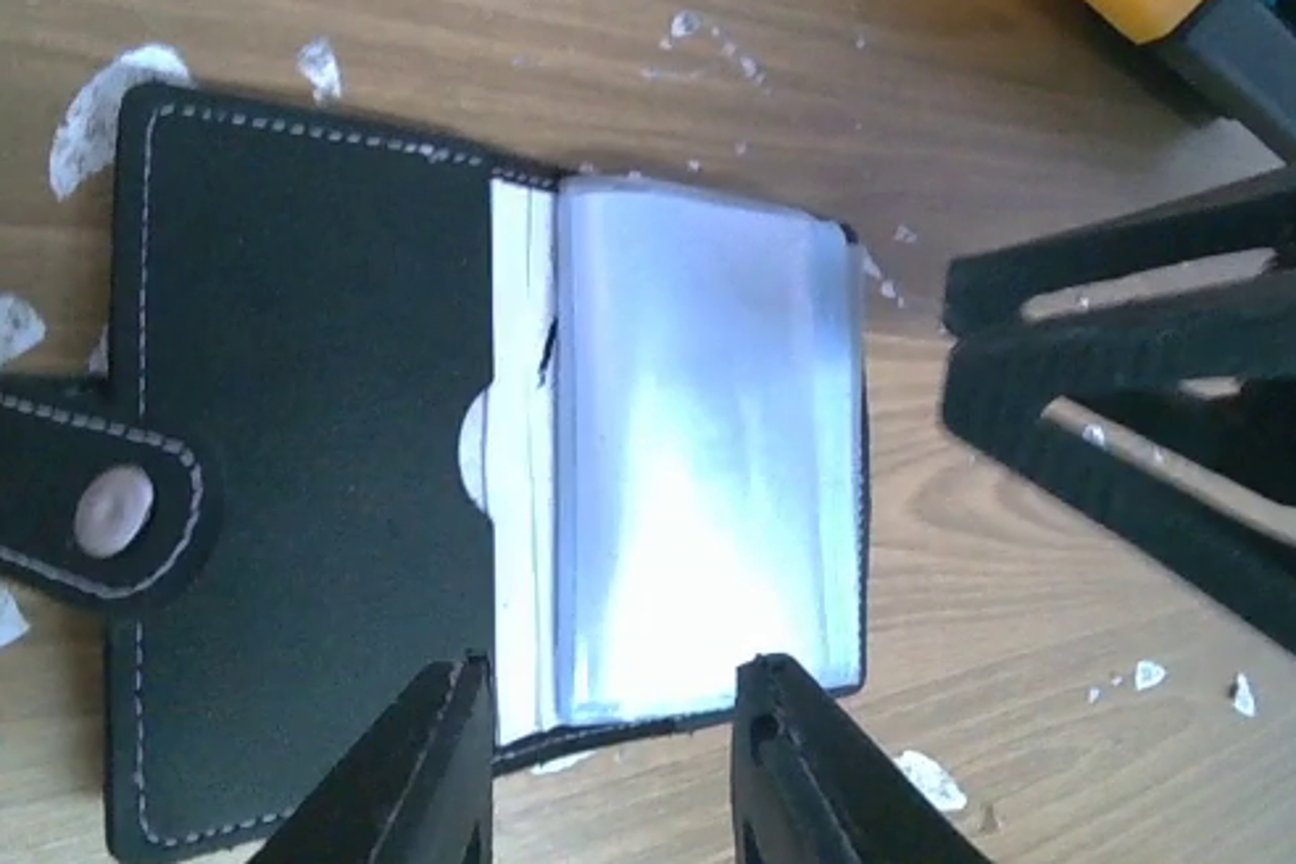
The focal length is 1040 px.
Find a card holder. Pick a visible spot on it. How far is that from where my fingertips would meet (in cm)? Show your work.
Where the fingertips would meet: pixel (612, 721), depth ≈ 9.5 cm
Card holder: pixel (301, 254), depth ≈ 15.6 cm
Ahead = object depth - fingertip depth = 15.6 - 9.5 = 6.1 cm
Right of the fingertips ≈ -4.6 cm
Down from the fingertips ≈ -4.9 cm
Distance = sqrt(ahead^2 + right^2 + down^2) = sqrt(6.1^2 + (-4.6)^2 + (-4.9)^2) = 9.1 cm
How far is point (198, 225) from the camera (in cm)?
14.8
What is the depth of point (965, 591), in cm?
25.8
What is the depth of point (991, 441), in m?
0.155
